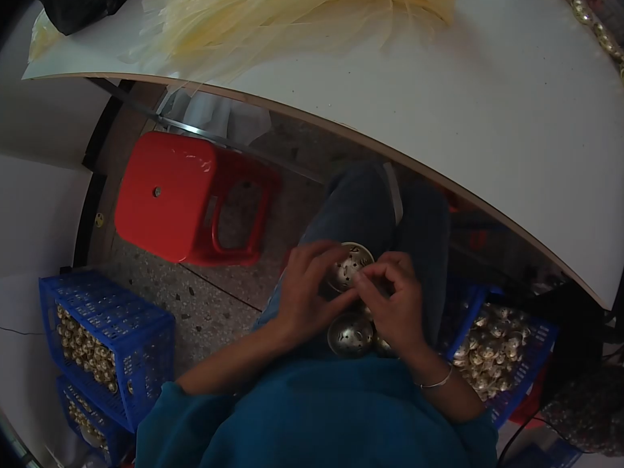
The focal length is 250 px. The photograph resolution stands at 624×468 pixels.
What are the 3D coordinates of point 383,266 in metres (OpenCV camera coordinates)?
(0.075, 0.034, 0.250)

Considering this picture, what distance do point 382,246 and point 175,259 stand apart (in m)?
0.442

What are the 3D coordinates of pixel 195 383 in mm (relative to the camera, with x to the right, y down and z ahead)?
(-149, 184, 242)

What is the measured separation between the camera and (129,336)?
69.2cm

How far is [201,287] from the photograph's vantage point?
92.1cm

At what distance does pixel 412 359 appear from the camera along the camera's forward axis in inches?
8.61

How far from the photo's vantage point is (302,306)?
0.247 m

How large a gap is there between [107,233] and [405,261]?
1.378m

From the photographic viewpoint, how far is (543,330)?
1.715 feet

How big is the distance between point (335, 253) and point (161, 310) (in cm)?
102.4

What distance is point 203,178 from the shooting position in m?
0.466

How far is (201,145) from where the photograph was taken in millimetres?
462

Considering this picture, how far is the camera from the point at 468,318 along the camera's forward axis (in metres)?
0.484

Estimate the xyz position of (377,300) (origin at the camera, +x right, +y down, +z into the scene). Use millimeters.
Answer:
(64, 66, 235)

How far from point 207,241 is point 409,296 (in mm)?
451

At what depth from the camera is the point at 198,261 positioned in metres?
0.532

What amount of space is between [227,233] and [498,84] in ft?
3.112
